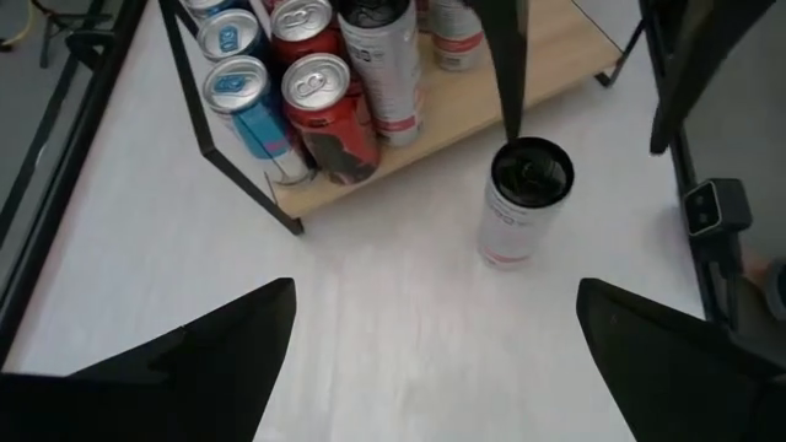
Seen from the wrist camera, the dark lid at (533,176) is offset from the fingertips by 0.08 meters to the right.
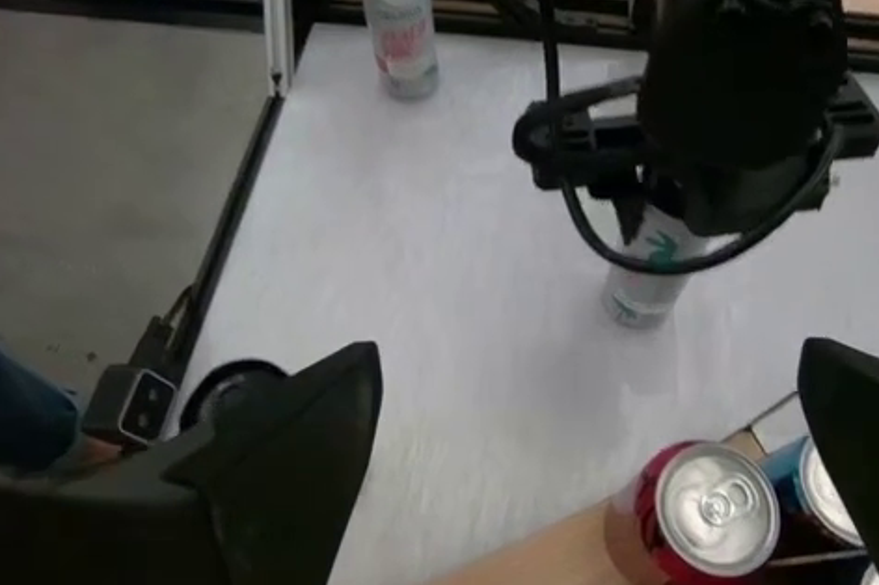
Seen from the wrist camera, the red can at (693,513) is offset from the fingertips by 0.06 meters to the right.
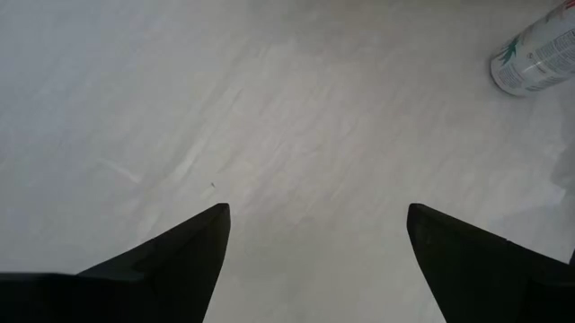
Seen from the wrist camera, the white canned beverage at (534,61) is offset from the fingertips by 0.19 meters to the right.
